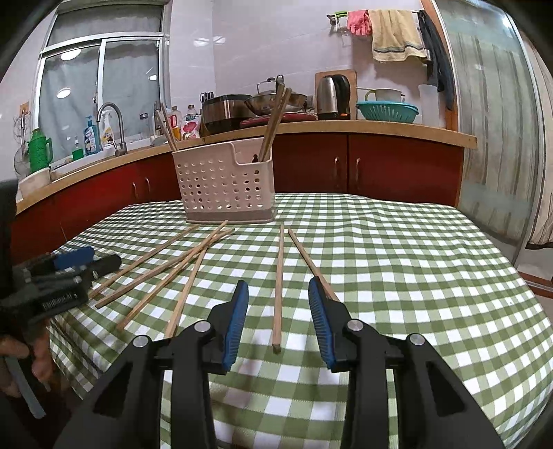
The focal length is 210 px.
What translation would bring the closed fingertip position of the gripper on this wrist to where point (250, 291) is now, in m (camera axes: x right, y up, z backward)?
(-0.030, -0.024, -0.087)

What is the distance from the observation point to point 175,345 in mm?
68

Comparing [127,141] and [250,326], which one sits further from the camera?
[127,141]

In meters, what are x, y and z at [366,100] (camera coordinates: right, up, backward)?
(0.404, 0.608, -0.769)

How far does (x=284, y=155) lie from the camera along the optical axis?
75.4cm

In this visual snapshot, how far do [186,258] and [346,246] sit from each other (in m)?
0.220

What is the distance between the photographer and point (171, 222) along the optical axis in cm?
42.0

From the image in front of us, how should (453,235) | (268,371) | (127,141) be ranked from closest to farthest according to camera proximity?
1. (268,371)
2. (453,235)
3. (127,141)

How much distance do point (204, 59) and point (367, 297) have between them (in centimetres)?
203.8

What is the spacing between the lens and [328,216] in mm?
376

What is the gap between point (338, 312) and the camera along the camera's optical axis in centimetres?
8.9

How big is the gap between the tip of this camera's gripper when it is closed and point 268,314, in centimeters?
6.6

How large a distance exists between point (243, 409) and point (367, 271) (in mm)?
189

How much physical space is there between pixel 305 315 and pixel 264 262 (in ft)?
0.338

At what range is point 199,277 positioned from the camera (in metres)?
0.242

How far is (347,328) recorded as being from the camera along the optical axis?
7.5 cm

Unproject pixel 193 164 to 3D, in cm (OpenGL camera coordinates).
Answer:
(-15.2, 12.3, -34.6)

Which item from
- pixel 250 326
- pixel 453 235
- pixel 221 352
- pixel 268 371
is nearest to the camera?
pixel 221 352

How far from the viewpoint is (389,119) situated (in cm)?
71.7

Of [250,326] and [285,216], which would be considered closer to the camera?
[250,326]

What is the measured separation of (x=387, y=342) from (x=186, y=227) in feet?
1.301

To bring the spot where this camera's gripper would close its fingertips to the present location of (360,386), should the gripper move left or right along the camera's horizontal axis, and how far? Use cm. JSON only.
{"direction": "right", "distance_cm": 2.3}

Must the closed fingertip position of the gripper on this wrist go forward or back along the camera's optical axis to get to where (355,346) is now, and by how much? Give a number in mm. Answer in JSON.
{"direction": "back", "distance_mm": 60}

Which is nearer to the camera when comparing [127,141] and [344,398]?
[344,398]

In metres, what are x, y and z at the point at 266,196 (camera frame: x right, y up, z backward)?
(-0.019, 0.063, -0.359)

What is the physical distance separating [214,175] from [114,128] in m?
1.312

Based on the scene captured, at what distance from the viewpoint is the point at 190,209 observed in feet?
1.293
